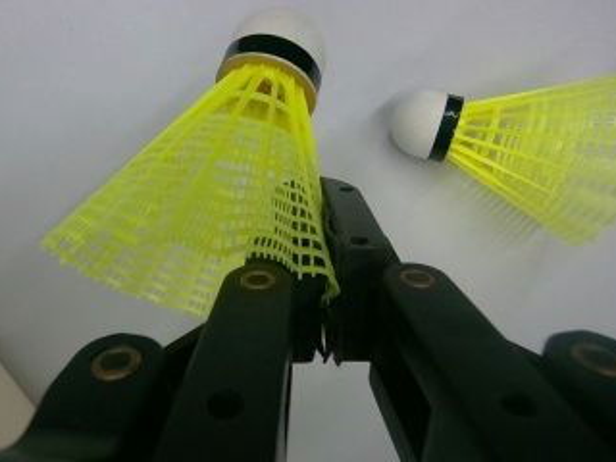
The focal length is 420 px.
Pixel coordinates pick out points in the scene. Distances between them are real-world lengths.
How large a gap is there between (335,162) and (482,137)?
0.188ft

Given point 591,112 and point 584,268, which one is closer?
point 591,112

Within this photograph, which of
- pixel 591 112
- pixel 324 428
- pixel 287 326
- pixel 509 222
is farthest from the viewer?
pixel 509 222

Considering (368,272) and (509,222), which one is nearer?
(368,272)

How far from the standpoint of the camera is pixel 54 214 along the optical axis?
0.529ft

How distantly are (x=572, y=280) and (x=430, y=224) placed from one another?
69mm

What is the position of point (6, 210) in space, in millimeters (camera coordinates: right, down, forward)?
(-120, -8, 159)

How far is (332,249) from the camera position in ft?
0.302

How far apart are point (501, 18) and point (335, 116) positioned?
0.094 m

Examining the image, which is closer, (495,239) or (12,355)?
(12,355)

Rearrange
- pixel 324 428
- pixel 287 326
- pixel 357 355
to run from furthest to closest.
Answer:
pixel 324 428 → pixel 357 355 → pixel 287 326

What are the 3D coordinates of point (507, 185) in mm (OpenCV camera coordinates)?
(74, -17, 161)

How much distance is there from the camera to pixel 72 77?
168 millimetres

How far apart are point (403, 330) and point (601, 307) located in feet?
0.546

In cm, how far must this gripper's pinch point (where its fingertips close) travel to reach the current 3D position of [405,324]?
4.6

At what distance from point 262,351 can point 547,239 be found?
0.172 meters

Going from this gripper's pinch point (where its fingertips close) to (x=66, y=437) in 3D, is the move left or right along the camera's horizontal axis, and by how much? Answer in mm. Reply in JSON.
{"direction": "left", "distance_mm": 32}

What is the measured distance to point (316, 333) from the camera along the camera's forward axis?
86 mm

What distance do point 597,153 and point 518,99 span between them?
0.033 metres

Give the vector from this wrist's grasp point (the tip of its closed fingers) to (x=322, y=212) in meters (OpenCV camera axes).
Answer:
(0.000, -0.006, -0.010)

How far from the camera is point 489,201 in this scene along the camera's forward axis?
188mm

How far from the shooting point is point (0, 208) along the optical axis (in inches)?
6.24

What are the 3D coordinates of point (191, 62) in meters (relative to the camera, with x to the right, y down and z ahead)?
(-0.050, -0.072, 0.176)

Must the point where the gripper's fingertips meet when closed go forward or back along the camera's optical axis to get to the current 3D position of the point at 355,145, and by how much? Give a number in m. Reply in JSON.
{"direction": "forward", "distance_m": 0.070}

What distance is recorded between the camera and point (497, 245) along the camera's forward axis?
0.187m

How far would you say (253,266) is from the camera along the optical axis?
0.083 m

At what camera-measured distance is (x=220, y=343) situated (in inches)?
2.43
